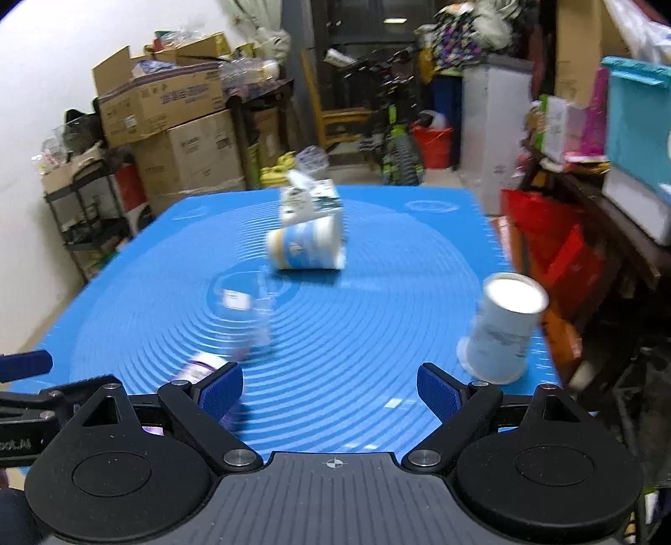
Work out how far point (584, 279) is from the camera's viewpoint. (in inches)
24.5 inches
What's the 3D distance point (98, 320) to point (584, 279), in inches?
40.3 inches
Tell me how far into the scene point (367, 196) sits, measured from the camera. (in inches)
22.6 inches
